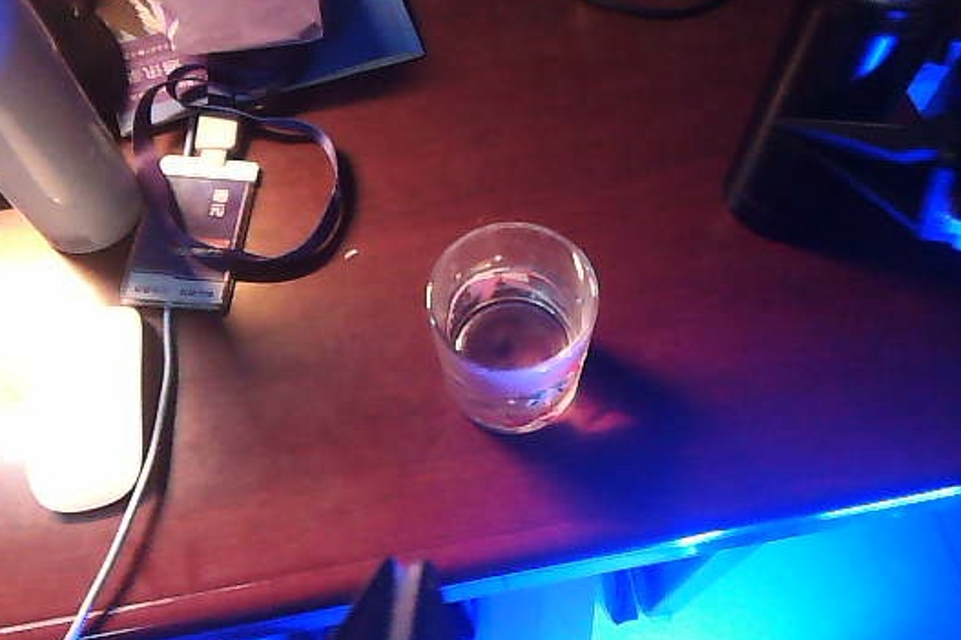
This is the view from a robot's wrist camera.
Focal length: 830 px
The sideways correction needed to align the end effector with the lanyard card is 17.2 cm left.
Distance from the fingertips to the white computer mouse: 40.6 cm.
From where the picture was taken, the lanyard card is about 50.4 cm away.
